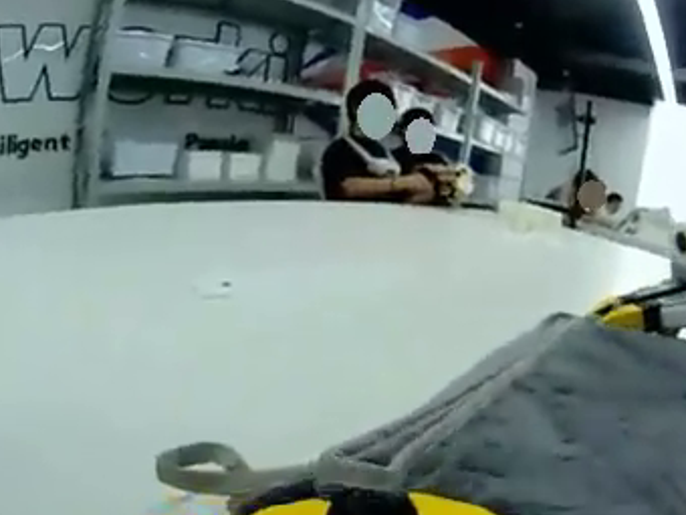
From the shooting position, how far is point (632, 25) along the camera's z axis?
3.138 metres

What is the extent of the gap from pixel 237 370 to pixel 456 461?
0.143 metres

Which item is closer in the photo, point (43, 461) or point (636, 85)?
point (43, 461)

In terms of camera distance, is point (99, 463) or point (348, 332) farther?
point (348, 332)

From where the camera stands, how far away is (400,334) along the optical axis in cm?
33.4

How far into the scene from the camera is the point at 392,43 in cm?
277.5

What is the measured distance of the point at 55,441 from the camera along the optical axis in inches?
6.04

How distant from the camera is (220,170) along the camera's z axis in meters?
2.423

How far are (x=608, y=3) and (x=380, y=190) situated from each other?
3.414m

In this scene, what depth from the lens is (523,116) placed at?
4.794 m

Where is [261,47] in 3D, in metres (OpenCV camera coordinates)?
(-0.585, -1.495, 2.748)

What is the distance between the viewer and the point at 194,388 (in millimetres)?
221

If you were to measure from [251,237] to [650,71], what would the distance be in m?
5.558

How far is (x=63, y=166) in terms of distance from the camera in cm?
202.9

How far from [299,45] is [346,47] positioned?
0.354m

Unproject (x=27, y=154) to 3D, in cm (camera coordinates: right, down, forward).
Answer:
(-173.2, -62.5, 184.6)

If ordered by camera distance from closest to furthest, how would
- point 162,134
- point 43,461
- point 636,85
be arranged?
point 43,461, point 162,134, point 636,85
